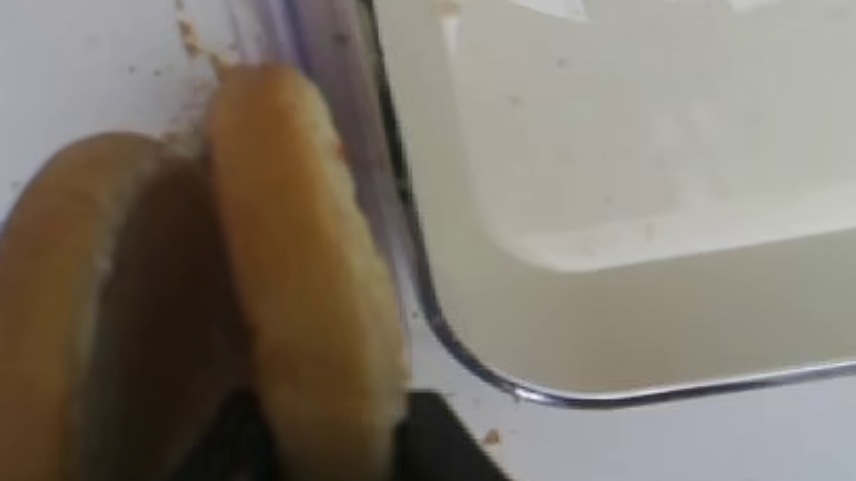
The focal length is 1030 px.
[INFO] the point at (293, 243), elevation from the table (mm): 70
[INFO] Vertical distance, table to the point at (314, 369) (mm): 79
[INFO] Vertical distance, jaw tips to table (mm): 67
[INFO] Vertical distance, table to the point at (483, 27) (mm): 0
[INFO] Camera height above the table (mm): 153
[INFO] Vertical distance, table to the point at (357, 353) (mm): 78
